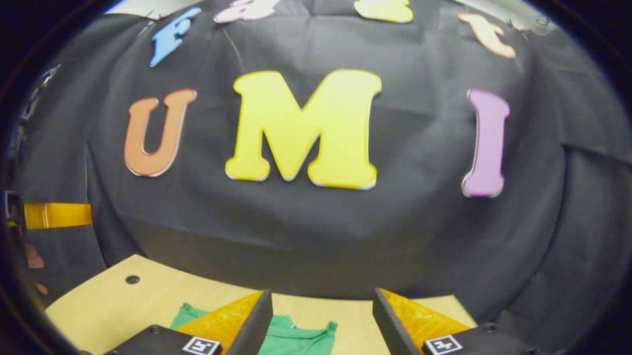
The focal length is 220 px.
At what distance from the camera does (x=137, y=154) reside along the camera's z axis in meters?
0.486

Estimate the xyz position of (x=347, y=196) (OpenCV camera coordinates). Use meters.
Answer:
(0.068, 0.047, 0.464)

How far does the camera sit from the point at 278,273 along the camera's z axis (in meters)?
0.501

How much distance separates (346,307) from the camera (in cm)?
45.4

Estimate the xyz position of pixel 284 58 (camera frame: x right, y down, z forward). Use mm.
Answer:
(-79, -355, 473)

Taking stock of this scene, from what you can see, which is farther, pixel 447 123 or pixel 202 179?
pixel 202 179

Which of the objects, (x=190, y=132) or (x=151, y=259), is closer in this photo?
(x=190, y=132)

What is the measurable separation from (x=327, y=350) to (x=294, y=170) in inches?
17.65

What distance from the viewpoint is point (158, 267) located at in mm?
502

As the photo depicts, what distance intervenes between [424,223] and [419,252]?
0.091 meters

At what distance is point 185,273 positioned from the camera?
519 mm

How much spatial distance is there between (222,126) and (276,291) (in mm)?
522

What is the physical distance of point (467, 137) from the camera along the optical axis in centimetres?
42.1

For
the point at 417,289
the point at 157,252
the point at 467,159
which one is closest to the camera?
the point at 467,159

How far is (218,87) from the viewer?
48.0 cm

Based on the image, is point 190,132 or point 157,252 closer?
point 190,132

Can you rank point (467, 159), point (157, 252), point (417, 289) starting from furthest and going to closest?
point (157, 252) > point (417, 289) > point (467, 159)

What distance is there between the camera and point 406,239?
1.510 feet

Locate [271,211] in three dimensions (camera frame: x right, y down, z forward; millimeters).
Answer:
(-103, 88, 479)

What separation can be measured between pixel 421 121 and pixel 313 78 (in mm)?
278

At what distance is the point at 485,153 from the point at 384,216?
32.6 centimetres

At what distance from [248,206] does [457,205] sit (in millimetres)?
507

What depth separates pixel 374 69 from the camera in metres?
0.456
